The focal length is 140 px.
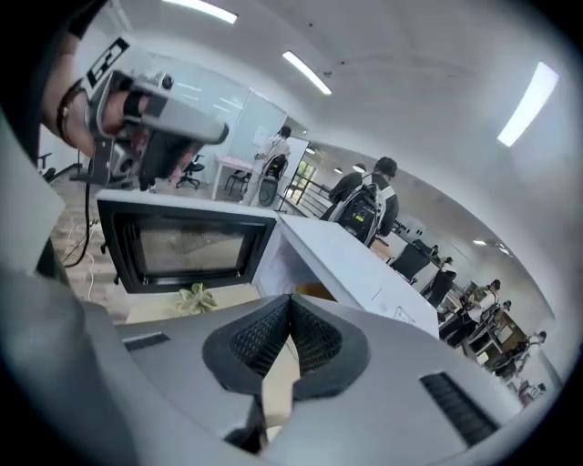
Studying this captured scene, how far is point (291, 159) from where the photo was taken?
295.8 centimetres

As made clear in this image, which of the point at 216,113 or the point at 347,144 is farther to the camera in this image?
the point at 347,144

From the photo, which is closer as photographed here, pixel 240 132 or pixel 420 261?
pixel 420 261

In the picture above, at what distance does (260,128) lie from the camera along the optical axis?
315.0cm

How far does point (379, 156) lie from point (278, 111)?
2.880 m

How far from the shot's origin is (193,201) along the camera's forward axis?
0.229 m

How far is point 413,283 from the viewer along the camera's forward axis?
178.3 centimetres

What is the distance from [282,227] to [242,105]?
3.943 meters

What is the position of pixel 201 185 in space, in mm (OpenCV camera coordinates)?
(-2178, -1074, 2887)

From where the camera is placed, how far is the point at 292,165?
116.13 inches

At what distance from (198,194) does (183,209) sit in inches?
115.97

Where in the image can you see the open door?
(183, 241)

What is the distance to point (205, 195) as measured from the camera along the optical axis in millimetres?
2601

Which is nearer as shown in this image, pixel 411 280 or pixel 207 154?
pixel 411 280

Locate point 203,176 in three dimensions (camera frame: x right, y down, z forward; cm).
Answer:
(-225.6, -136.6, 302.5)

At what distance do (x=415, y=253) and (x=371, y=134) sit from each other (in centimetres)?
283.5

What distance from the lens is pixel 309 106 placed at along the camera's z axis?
3.354 m

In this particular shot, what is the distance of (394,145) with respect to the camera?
2.340 m
